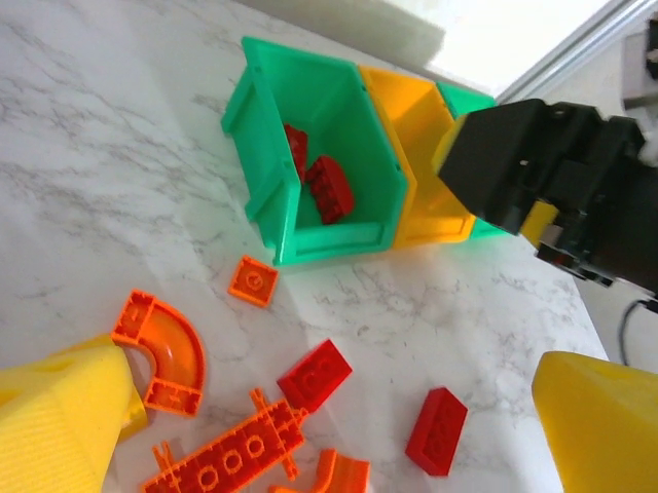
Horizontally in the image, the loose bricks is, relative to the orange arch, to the right.
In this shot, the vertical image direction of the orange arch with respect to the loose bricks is up.
